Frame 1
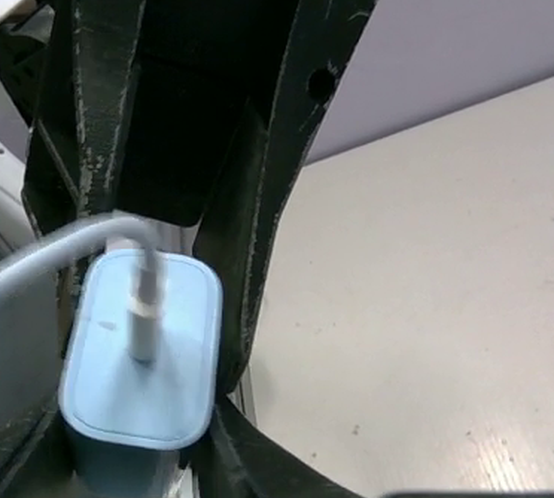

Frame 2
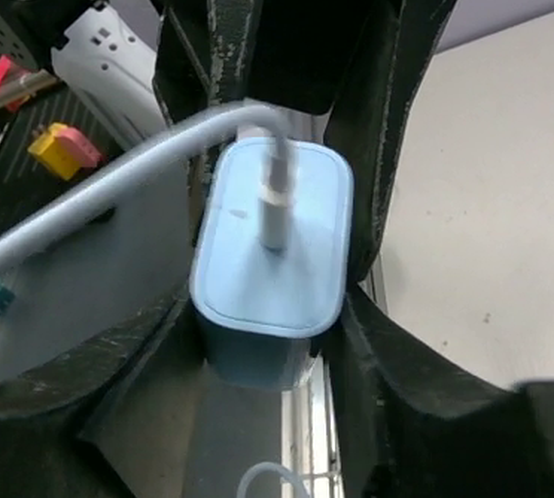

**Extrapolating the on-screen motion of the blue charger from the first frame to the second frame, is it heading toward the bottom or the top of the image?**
The top

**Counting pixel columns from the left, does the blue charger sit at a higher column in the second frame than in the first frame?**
Yes

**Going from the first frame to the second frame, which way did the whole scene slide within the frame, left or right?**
Right

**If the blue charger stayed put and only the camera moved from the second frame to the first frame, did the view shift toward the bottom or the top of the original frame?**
The top

